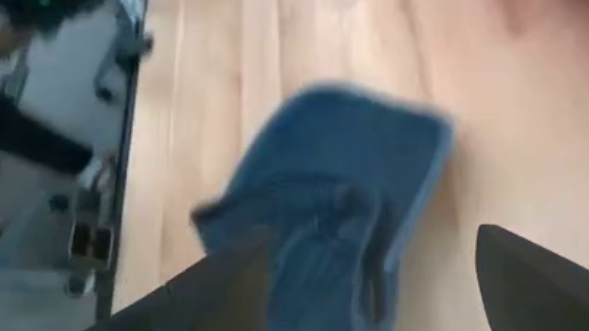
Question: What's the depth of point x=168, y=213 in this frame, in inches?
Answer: roughly 18.7 inches

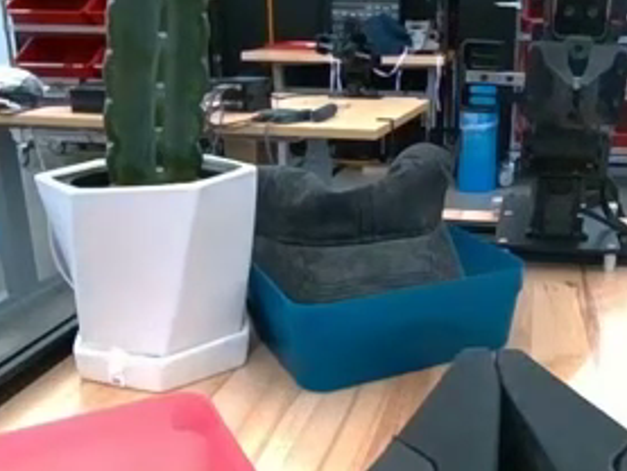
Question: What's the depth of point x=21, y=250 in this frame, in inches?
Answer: roughly 126.3 inches

